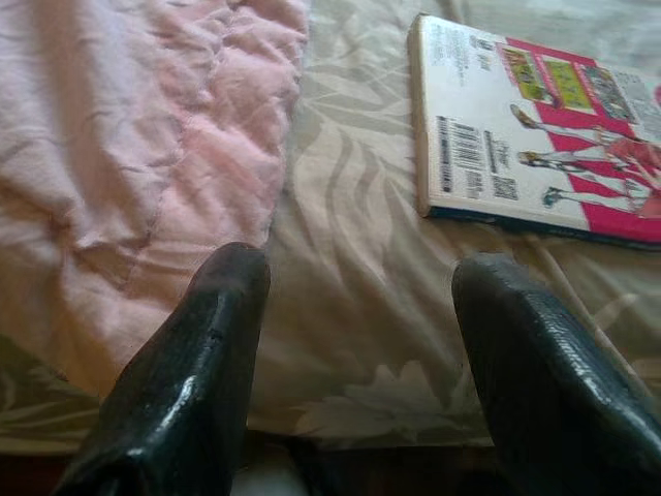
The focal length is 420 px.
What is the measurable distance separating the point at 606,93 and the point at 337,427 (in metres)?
0.288

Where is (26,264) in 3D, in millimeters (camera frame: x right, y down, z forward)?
(-113, 5, 154)

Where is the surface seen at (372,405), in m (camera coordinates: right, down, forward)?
(0.022, 0.085, 0.226)

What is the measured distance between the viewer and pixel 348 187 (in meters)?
0.218

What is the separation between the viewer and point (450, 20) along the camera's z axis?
30.5 centimetres

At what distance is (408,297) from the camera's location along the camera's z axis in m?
0.209

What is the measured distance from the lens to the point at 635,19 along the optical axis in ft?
1.197

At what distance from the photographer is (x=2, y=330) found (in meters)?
0.166

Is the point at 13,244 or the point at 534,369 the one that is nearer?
the point at 534,369

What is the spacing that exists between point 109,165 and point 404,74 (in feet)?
0.602

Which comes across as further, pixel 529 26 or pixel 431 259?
pixel 529 26

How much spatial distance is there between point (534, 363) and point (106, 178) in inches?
6.46

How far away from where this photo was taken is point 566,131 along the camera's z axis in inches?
10.17

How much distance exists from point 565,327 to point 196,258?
0.139m

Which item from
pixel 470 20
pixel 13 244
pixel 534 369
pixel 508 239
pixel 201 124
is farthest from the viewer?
pixel 470 20

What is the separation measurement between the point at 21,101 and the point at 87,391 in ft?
0.383

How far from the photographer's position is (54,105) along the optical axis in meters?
0.170

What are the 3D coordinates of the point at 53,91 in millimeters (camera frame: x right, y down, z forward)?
(-115, -65, 172)

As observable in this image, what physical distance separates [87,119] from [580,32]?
0.364 metres

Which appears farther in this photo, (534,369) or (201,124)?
(201,124)

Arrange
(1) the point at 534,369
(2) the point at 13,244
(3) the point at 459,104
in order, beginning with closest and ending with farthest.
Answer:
1. (1) the point at 534,369
2. (2) the point at 13,244
3. (3) the point at 459,104

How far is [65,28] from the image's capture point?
179mm

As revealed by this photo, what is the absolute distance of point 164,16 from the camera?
21.1 cm
